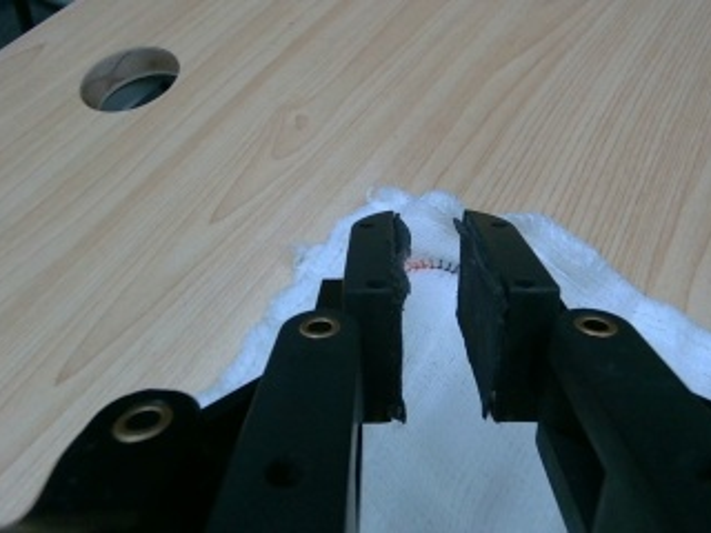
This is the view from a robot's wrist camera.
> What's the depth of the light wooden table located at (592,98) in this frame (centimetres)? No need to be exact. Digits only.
21
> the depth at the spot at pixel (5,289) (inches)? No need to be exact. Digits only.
8
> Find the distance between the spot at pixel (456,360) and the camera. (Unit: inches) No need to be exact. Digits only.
6
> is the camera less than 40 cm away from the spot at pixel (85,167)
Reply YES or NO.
YES
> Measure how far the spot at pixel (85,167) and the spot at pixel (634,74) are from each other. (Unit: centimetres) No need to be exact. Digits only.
25
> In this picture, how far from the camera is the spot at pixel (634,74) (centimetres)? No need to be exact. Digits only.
21
